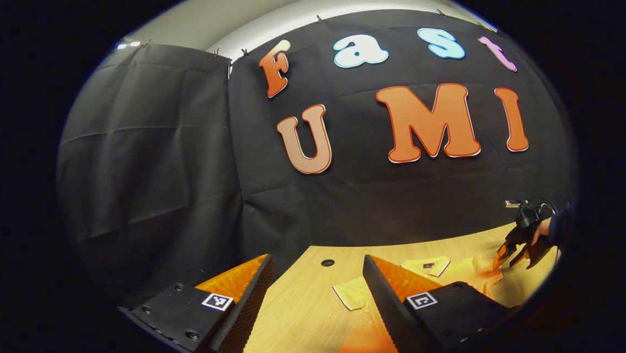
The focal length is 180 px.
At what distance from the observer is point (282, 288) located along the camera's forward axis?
44.9 cm

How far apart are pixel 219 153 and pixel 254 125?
22.6cm

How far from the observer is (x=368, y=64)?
53.2cm

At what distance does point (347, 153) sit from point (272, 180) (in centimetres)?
36.1

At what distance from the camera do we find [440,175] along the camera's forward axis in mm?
511

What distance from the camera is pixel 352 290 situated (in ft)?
1.315

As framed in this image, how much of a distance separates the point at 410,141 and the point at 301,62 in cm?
63.9

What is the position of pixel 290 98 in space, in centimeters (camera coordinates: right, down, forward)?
(-10.5, -40.8, 72.8)

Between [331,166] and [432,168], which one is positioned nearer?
[432,168]

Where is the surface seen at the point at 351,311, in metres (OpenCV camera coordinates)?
(0.096, 0.388, 0.309)

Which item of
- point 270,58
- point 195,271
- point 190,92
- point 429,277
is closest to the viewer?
point 429,277

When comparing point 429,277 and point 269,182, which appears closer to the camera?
point 429,277

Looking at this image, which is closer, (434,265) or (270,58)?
(434,265)

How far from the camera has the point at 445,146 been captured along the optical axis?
1.531 feet

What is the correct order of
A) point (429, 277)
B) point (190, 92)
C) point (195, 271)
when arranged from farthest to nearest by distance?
1. point (190, 92)
2. point (195, 271)
3. point (429, 277)

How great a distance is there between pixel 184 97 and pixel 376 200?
0.989m

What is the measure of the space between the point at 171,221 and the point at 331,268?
2.033 feet

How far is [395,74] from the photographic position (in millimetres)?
491

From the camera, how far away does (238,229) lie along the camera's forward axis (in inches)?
28.79

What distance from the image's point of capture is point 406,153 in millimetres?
541

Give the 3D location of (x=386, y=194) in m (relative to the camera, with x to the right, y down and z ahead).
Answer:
(0.277, 0.078, 0.619)

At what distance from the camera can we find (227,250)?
64.0 cm

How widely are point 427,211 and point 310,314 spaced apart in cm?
57.0
